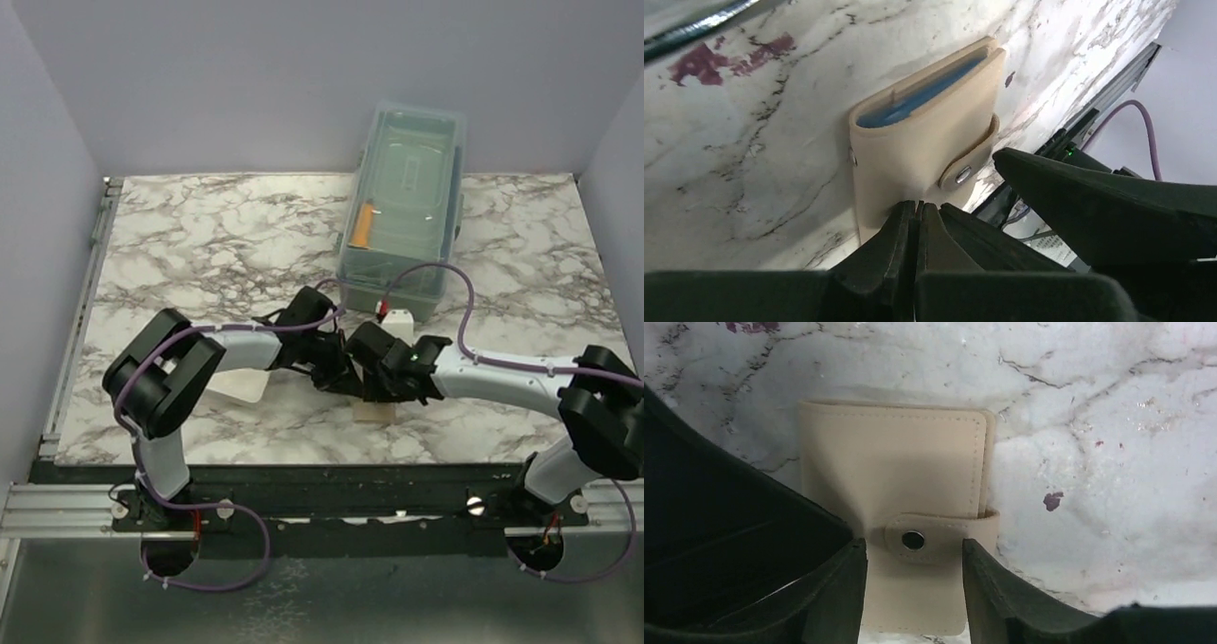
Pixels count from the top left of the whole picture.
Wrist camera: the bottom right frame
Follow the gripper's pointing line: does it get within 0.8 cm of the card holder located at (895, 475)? no
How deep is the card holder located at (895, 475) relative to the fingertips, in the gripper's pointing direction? 2.3 cm
